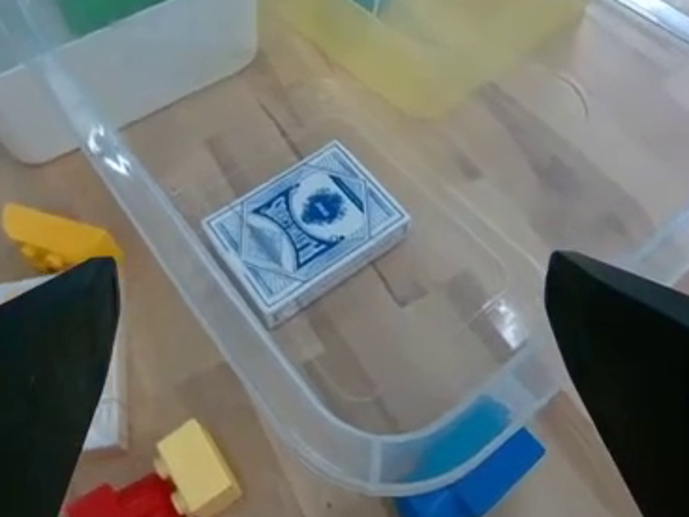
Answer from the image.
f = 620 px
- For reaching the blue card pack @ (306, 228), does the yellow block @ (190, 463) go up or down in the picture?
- up
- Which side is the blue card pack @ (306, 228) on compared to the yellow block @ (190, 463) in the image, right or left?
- right
